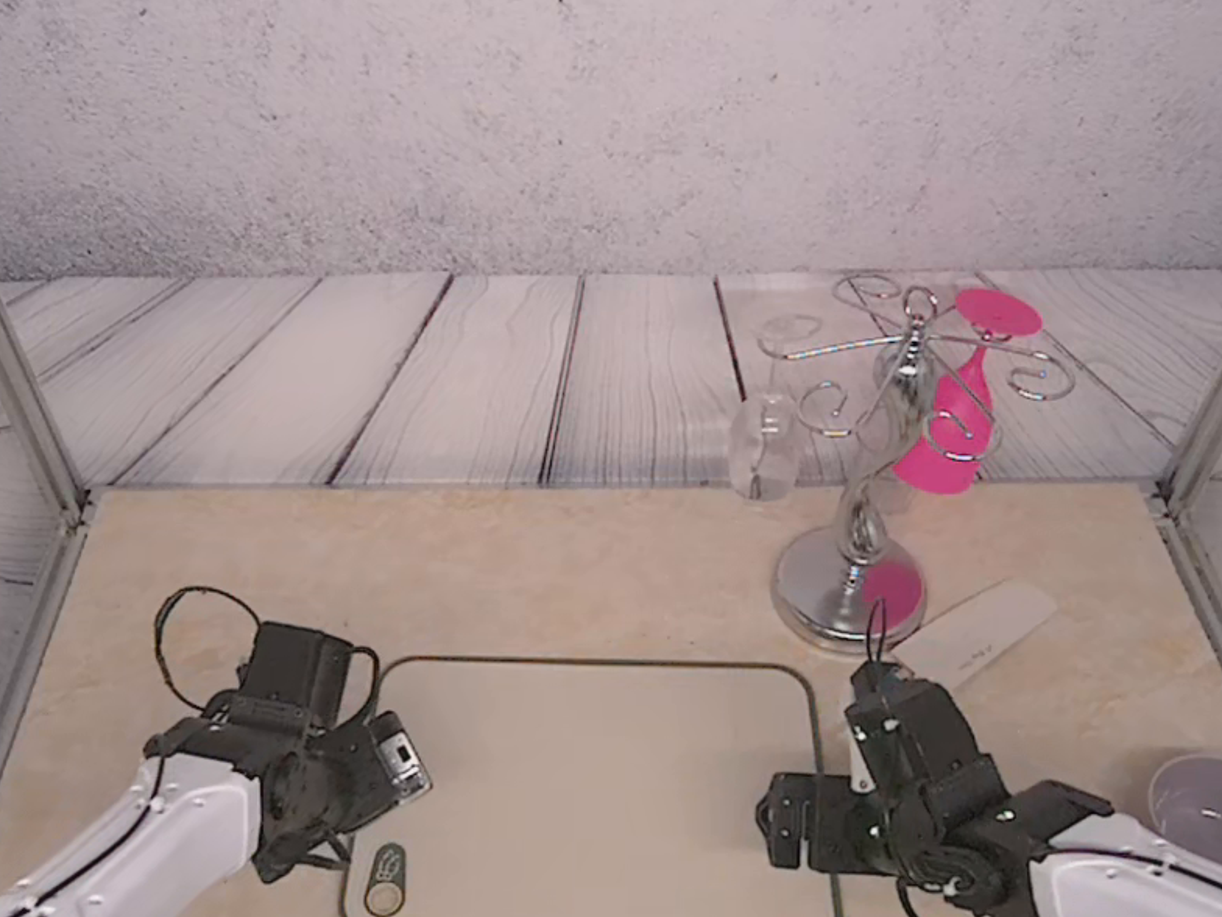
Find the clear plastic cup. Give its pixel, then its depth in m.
(762, 443), 1.087 m
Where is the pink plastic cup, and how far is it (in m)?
(964, 414), 1.026 m
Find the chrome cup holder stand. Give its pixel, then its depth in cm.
(851, 590), 113.1 cm
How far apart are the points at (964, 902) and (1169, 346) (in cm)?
74.0
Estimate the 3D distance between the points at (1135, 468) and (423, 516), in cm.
76.1
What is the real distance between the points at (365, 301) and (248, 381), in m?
0.161
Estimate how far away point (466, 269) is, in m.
1.078
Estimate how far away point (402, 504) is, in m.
1.238
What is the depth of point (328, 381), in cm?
117.3
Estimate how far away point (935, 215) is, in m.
1.032
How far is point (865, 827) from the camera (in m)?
0.779
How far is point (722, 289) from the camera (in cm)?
109.5
